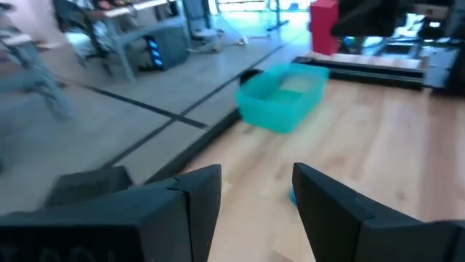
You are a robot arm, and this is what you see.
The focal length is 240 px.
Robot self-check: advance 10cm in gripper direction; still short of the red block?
Yes.

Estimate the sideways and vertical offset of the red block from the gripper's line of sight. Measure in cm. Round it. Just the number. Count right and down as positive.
(9, -9)

